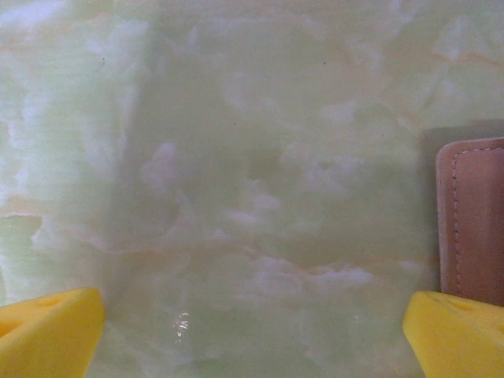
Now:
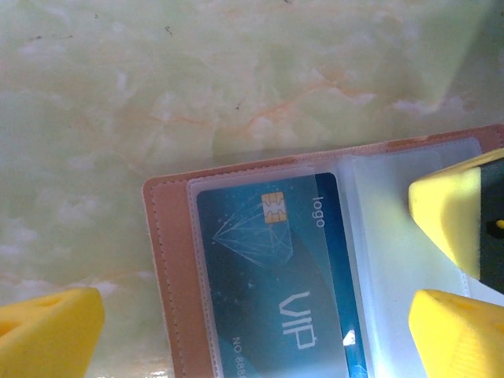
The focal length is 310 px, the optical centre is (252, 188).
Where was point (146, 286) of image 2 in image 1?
[409, 279]
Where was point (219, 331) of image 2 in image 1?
out of view
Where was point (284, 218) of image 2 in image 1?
out of view
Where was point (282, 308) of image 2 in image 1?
out of view
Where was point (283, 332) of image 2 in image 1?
out of view
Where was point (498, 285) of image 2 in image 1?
out of view
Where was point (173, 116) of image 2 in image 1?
[464, 52]
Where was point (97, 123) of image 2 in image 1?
[360, 59]
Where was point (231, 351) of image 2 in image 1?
out of view
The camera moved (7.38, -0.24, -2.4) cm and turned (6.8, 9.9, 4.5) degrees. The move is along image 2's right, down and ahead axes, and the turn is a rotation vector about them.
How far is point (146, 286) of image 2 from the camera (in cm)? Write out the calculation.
Match in image 1: (409, 279)
Lens distortion: small
With the camera's turn undone = (409, 279) rotated by (-6.8, -9.9, -4.5) degrees = (359, 302)
Parallax in x = 359 − 146 = 213 px
Pixels from centre = 359 − 252 = 107 px
Depth = (focal length × move right − pixels from centre × move ahead) / parallax = (310 × 7.38 − 107 × (-2.4)) / 213 = (2287.8 − (-256.8)) / 213 = 2544.6 / 213 = 11.9 cm
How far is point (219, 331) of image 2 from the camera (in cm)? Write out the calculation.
Match in image 1: out of view, so can't triangulate
Estimated depth ≈ 11.6 cm
